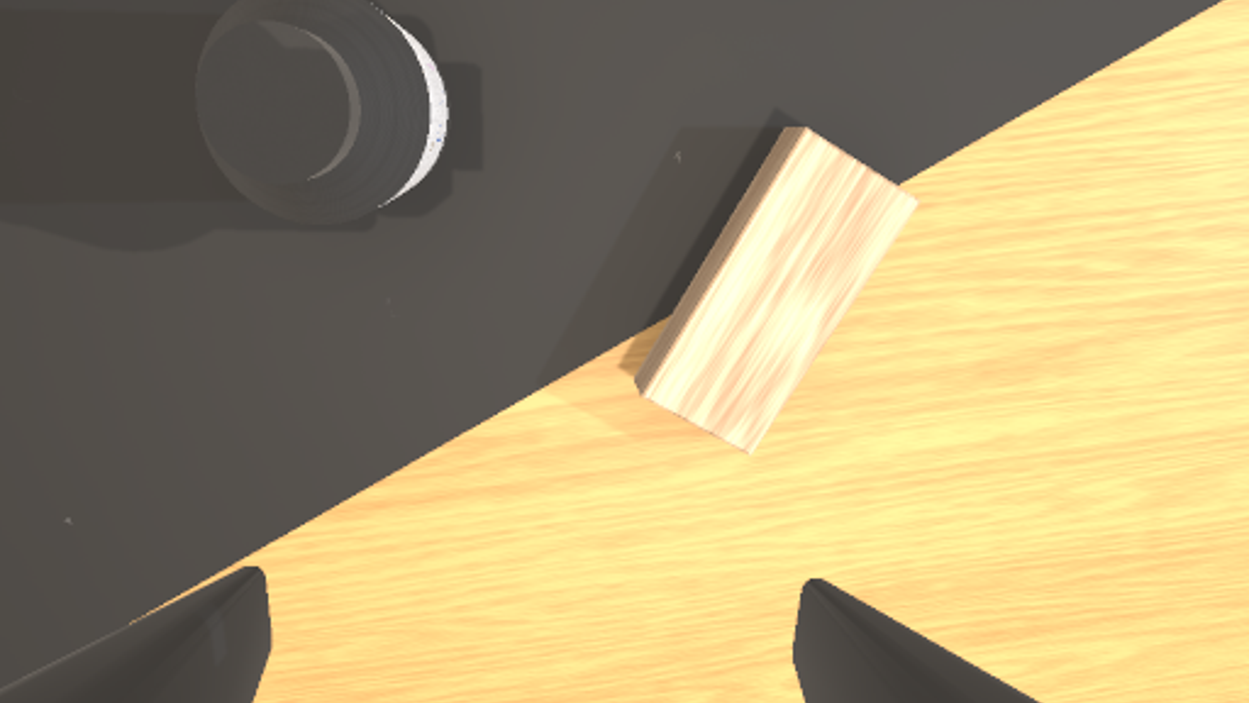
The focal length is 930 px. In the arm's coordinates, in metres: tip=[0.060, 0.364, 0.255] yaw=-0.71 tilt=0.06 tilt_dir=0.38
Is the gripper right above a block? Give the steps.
Block: pixel (774, 289)
Going straight down, the gripper lands at: (525, 311)
Offset right in the image ≈ 0.078 m
Offset up in the image ≈ 0.013 m
Image right, in the arm's axes = (cos(yaw), sin(yaw)) = (cos(-0.71), sin(-0.71)) = (0.758, -0.652)
Image up, in the arm's axes = (-sin(yaw), cos(yaw)) = (0.652, 0.758)
Move = offset right × image right + offset up × image up = 0.078 × (0.758, -0.652) + 0.013 × (0.652, 0.758) = (0.068, -0.041) m
Goal = tip + move = (0.060, 0.364) + (0.068, -0.041) = (0.128, 0.323) m
Length of the move = √(0.068² + (-0.041)²) = 0.079 m
Lined up (within 0.02 m)? 0.079 ≥ 0.02, so no
